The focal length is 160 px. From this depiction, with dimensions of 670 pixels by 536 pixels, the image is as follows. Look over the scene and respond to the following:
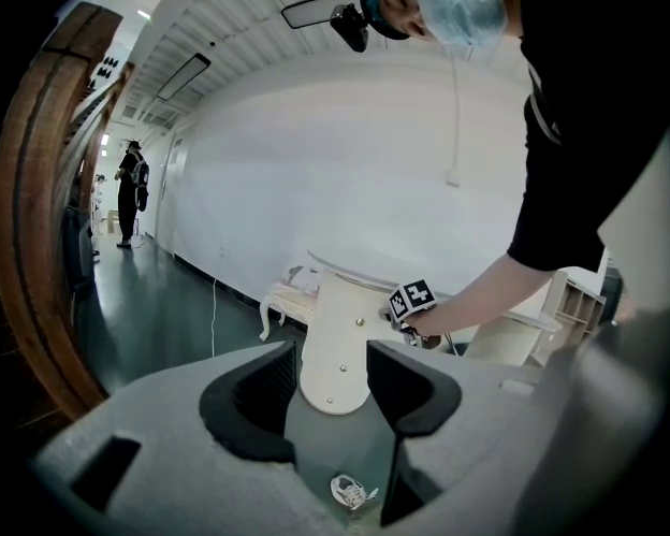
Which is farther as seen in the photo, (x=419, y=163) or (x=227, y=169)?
(x=227, y=169)

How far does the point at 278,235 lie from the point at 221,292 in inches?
34.41

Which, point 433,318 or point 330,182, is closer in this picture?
point 433,318

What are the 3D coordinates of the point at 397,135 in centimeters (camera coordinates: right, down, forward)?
(41.7, -86.3, 84.2)

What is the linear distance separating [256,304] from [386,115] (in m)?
1.804

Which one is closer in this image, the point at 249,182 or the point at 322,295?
the point at 322,295

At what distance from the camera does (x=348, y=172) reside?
3.183ft

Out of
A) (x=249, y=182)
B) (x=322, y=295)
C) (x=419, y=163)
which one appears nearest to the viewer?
(x=322, y=295)

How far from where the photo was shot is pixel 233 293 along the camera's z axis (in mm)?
1400

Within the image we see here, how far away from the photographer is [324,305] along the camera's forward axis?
0.582 metres

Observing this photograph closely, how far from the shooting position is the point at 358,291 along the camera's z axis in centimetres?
50.4

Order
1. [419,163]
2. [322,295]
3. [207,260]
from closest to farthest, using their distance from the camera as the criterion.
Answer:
[322,295]
[419,163]
[207,260]

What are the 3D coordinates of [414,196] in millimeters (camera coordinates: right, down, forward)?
(490, -437, 881)

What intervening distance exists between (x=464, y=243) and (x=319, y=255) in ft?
2.989

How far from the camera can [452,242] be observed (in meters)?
0.858

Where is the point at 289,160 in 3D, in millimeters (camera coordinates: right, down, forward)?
(-347, -821, 1071)

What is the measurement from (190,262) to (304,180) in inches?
68.34

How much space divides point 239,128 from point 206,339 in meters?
1.919

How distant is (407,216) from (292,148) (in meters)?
0.988

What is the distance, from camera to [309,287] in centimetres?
92.8

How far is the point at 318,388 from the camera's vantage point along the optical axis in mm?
636

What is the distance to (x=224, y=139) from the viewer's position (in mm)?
1235

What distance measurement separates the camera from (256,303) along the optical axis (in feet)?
4.365
